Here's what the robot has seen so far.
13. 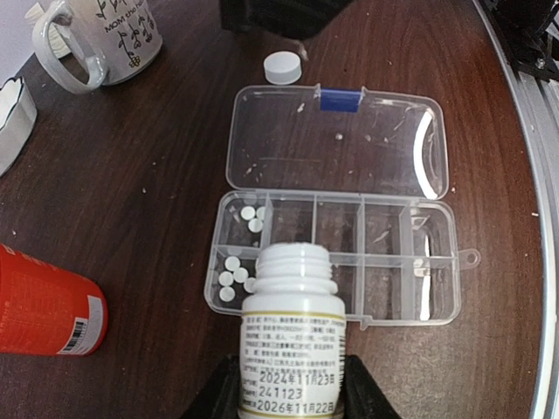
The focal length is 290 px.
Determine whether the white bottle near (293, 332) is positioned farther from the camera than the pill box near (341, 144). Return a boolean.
False
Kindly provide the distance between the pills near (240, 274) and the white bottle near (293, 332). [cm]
Approximately 8.4cm.
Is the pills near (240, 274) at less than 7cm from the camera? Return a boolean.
False
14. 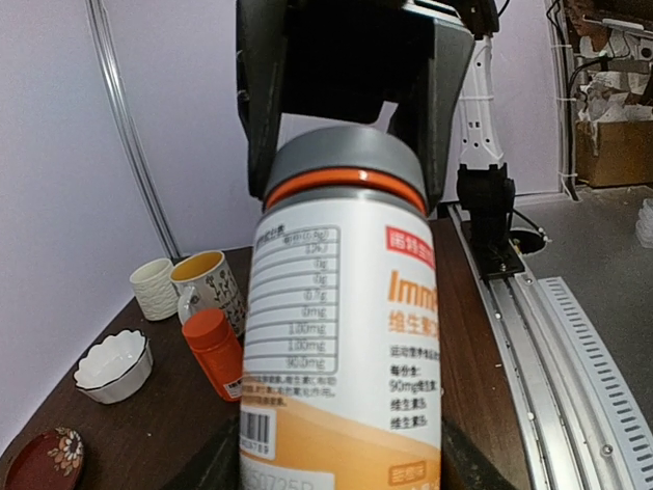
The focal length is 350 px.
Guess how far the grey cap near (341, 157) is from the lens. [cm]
Approximately 8.6cm.
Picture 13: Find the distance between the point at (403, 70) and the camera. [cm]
Approximately 21.1cm.
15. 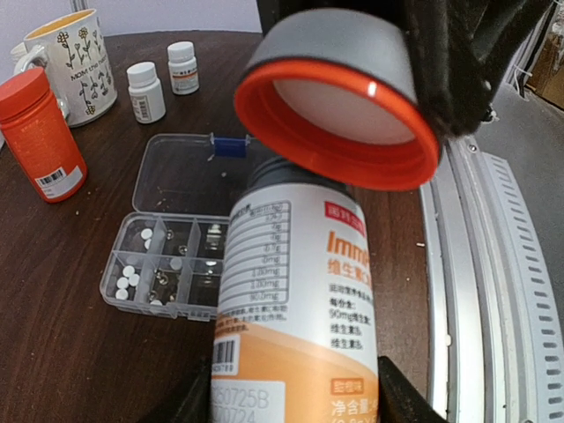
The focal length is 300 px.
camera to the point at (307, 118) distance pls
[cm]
Approximately 7.9cm.
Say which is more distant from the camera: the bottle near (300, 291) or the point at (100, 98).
The point at (100, 98).
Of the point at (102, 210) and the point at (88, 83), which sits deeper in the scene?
The point at (88, 83).
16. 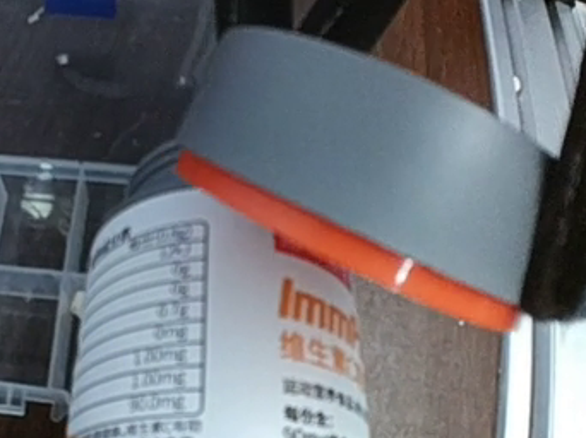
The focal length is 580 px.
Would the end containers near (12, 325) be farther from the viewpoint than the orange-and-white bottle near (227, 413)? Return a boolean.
True
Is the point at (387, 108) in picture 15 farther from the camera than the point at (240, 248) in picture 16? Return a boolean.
False
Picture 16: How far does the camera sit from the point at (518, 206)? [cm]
Approximately 5.3cm.
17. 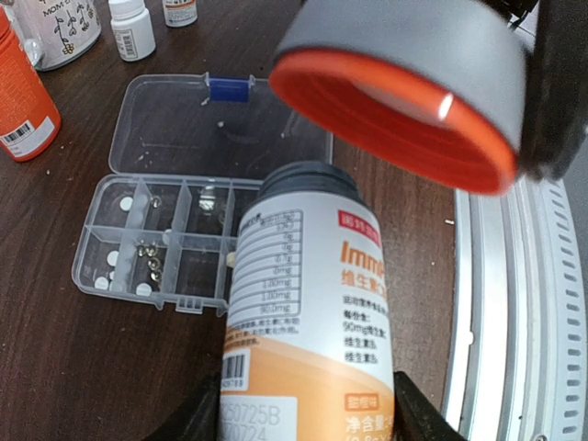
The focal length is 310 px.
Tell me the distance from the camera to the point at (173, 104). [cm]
Approximately 19.5cm.
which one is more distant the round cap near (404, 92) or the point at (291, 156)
The point at (291, 156).
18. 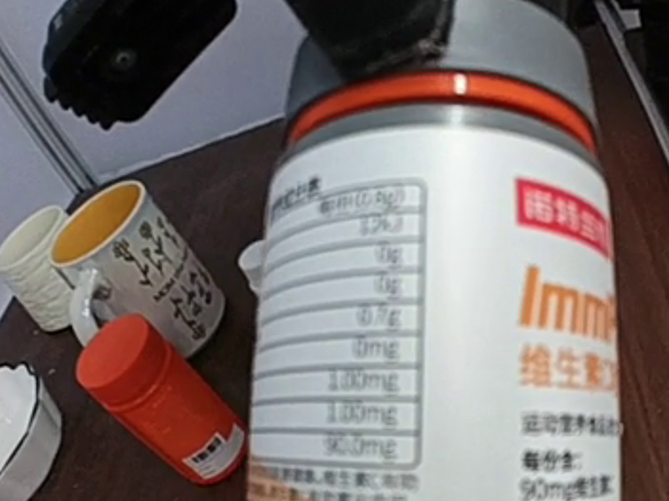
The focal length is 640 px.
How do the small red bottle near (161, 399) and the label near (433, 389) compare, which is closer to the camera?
The label.
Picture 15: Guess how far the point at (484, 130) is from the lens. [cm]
Approximately 31.9cm.
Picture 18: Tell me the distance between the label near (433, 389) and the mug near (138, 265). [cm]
Approximately 38.2cm.
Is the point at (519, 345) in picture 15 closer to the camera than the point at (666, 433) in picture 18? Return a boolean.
True
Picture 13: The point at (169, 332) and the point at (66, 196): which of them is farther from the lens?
The point at (66, 196).
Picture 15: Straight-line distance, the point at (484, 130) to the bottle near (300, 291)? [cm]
Approximately 37.6cm.
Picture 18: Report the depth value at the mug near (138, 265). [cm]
Approximately 42.1cm.
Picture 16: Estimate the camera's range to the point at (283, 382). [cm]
Approximately 7.5cm.
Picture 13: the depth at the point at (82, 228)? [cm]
Approximately 18.0cm.
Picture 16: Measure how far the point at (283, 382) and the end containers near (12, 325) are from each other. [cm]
Approximately 9.5cm.
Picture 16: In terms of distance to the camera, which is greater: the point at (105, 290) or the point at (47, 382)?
The point at (47, 382).
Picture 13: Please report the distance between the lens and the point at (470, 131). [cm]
Approximately 18.3cm.
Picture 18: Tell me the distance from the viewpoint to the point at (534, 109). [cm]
Approximately 7.8cm.
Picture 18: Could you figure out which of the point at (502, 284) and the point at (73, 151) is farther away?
The point at (73, 151).
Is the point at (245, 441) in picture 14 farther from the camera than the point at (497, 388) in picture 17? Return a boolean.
False
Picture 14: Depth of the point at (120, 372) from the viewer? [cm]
Approximately 46.5cm.
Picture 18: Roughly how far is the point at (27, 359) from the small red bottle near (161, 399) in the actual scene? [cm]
Approximately 33.9cm.
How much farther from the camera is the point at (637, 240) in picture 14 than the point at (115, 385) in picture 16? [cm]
36.3cm.
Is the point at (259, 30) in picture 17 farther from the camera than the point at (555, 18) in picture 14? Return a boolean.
False
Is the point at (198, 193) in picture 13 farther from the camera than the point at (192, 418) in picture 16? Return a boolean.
True
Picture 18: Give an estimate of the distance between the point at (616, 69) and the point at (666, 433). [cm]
Approximately 35.5cm.
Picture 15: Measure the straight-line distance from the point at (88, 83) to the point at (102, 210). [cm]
Approximately 15.8cm.
